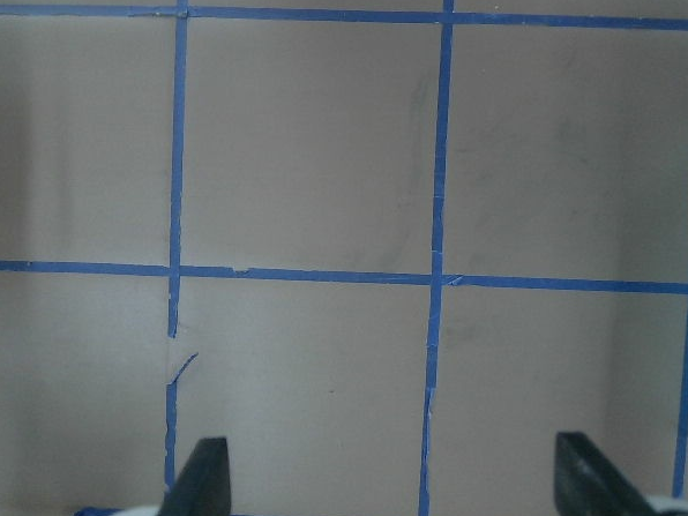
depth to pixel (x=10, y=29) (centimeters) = 49.5
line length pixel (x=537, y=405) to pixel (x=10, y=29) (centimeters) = 60.5
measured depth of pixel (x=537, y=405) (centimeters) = 50.2
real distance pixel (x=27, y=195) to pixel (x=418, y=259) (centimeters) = 37.3
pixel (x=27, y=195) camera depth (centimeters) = 50.6
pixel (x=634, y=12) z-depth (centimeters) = 47.2
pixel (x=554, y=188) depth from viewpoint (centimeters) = 48.7
